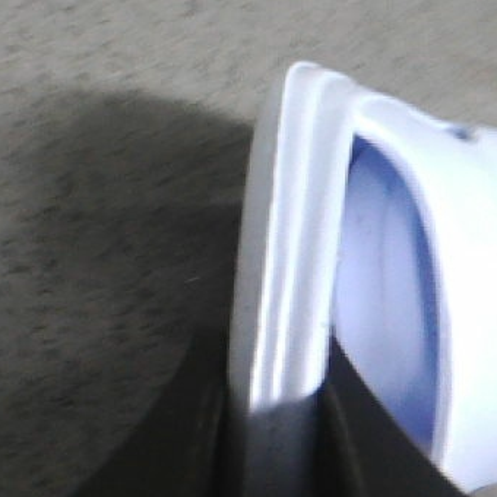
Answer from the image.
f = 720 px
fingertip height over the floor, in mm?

Roughly 76 mm

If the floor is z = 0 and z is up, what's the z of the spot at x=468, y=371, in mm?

Roughly 88 mm

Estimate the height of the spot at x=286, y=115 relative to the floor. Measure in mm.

Roughly 87 mm

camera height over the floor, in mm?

Roughly 162 mm

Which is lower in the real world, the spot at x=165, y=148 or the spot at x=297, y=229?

The spot at x=165, y=148

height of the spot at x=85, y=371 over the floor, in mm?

Roughly 0 mm

